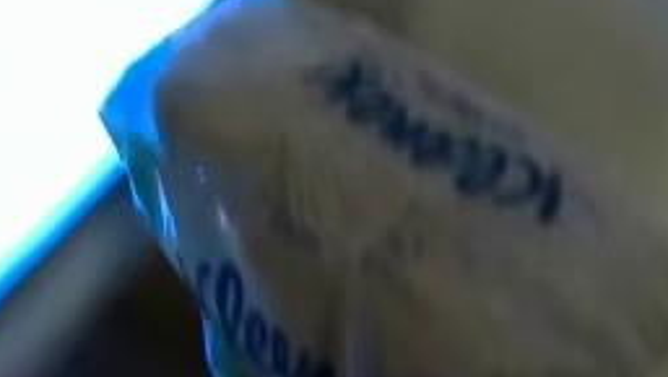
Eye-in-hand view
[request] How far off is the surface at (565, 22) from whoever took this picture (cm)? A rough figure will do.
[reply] 18 centimeters
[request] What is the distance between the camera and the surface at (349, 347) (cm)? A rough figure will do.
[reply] 7 centimeters
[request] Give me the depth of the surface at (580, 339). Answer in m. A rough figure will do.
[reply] 0.07 meters
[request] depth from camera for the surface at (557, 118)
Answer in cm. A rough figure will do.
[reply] 20 centimeters
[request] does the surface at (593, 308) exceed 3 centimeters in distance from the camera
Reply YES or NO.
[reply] YES
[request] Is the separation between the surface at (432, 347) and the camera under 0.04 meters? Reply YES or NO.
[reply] NO
